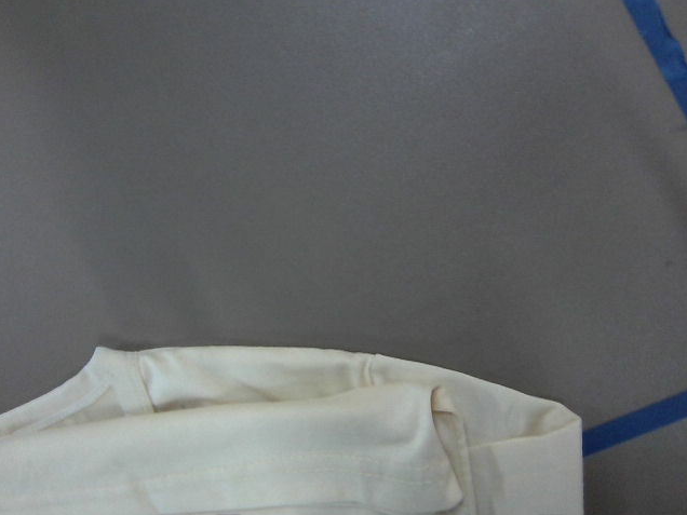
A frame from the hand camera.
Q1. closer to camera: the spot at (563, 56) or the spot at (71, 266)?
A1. the spot at (563, 56)

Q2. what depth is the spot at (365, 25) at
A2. 21 cm

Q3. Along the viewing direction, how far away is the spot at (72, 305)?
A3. 25 cm

